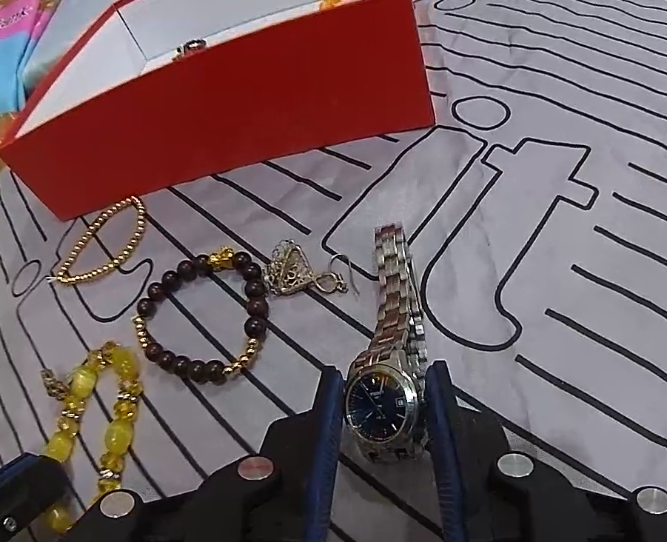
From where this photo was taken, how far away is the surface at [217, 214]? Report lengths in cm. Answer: 20.2 centimeters
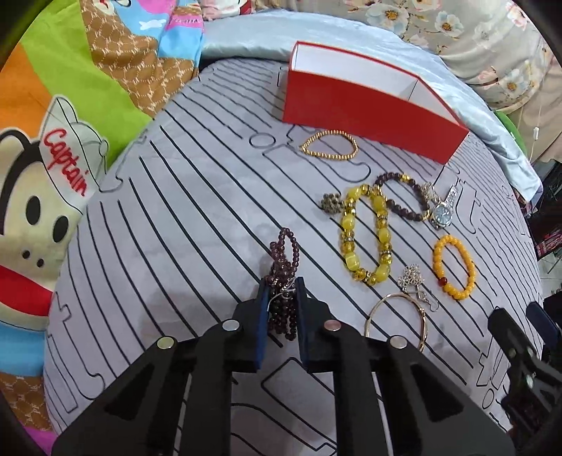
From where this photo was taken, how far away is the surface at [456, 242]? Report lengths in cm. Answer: 16.6 centimeters
